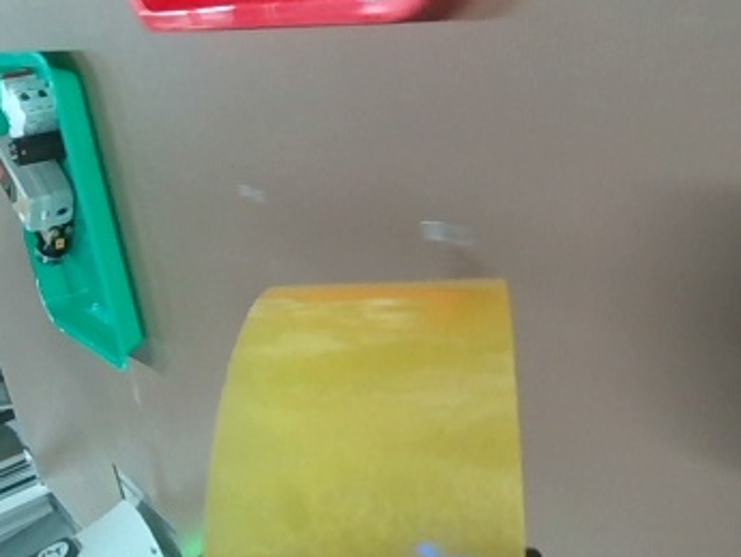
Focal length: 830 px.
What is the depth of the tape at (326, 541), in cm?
12.3
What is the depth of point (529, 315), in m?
0.422
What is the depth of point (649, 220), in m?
0.347
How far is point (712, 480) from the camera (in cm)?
36.6
